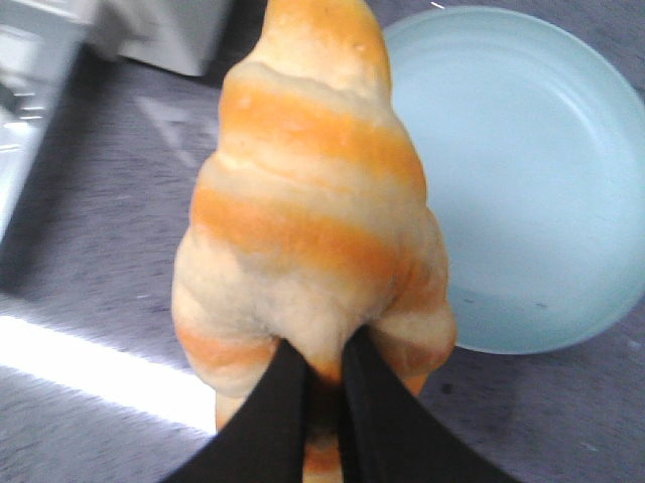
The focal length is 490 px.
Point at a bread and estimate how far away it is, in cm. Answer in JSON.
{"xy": [312, 242], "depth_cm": 11.5}
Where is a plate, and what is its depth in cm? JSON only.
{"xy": [525, 125], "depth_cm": 31.5}
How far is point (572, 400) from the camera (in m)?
0.289
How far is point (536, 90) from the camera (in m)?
0.318
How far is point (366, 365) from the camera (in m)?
0.093
